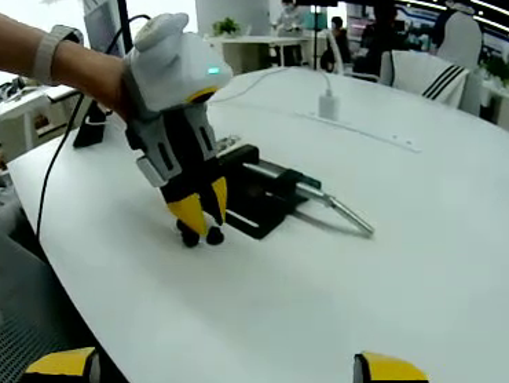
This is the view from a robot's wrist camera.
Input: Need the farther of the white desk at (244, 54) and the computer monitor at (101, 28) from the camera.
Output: The white desk
